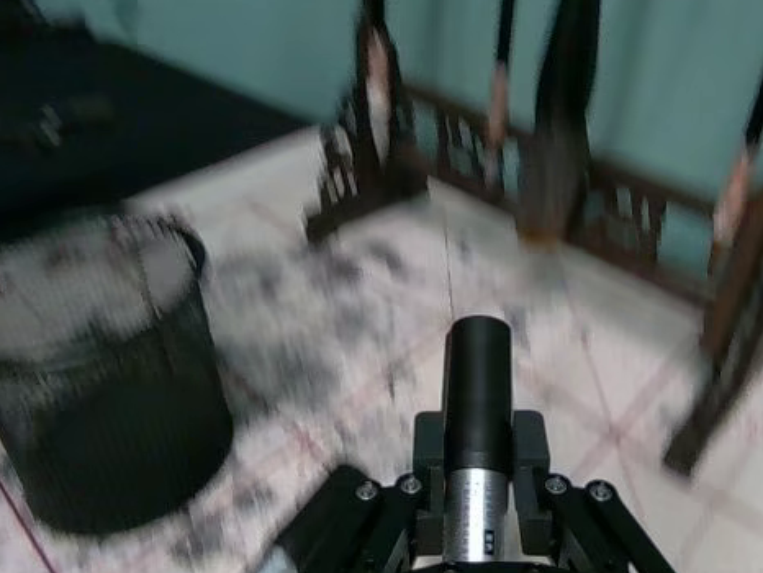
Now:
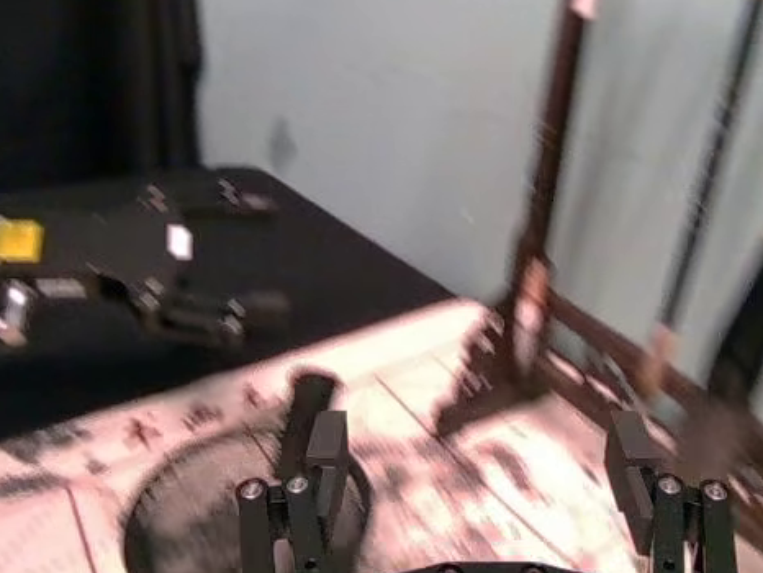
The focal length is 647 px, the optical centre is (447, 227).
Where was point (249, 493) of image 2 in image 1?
on the gripper
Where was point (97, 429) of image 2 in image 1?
out of view
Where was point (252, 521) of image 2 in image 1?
on the gripper
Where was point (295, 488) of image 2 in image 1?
on the gripper
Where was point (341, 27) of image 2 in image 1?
out of view
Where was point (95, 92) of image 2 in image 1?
out of view
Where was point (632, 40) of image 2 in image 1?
out of view
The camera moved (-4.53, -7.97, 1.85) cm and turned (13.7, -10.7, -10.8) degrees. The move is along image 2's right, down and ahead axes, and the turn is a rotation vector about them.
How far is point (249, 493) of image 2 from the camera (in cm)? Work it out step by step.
Same point in image 1: it moves with the camera, so can't triangulate
Depth by eye ≈ 13.4 cm
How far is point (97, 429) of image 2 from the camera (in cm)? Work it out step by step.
Same point in image 1: out of view, so can't triangulate
Depth by eye ≈ 41.6 cm
